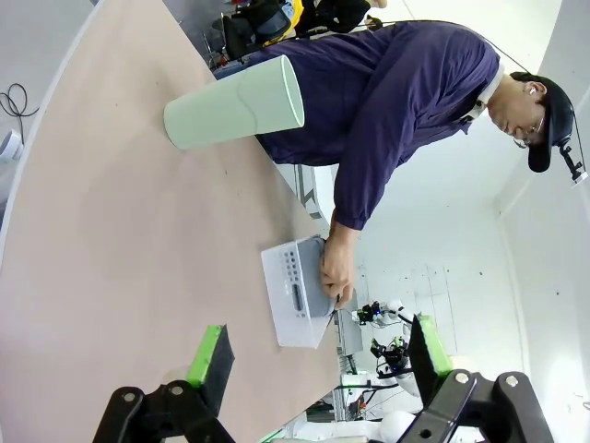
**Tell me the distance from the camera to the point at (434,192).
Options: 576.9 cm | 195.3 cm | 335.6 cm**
335.6 cm

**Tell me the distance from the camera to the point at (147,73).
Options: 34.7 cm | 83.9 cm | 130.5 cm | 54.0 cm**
34.7 cm

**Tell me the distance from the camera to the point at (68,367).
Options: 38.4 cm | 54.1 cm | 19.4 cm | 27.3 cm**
19.4 cm

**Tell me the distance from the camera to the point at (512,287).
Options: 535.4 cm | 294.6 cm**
294.6 cm

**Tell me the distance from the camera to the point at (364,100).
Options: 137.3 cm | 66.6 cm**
66.6 cm

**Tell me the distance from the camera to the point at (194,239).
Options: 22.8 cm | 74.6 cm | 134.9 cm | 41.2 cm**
41.2 cm

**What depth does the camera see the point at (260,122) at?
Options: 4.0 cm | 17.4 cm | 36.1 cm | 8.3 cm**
36.1 cm

